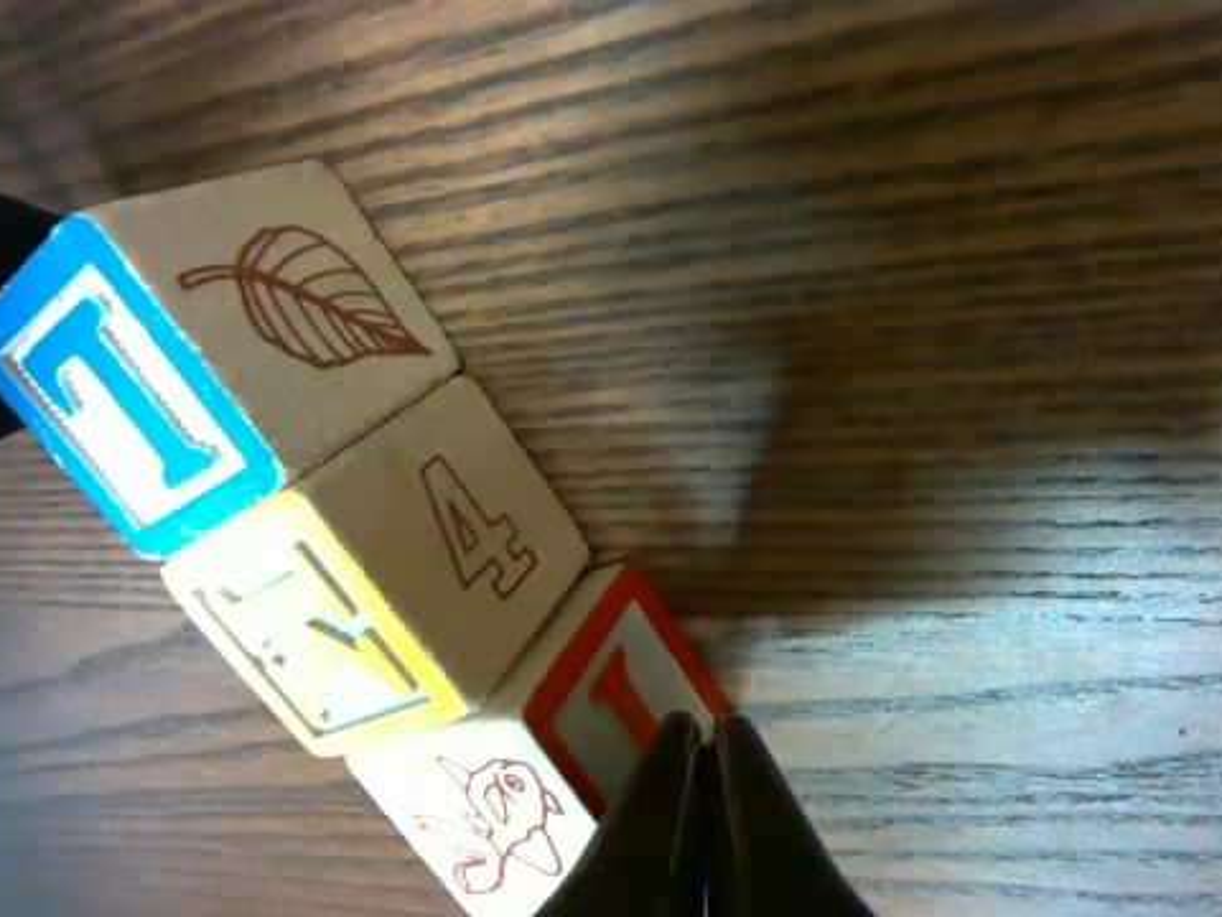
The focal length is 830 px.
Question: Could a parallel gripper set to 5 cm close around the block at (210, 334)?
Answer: yep

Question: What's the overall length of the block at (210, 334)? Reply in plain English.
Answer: Roughly 4 cm at its longest.

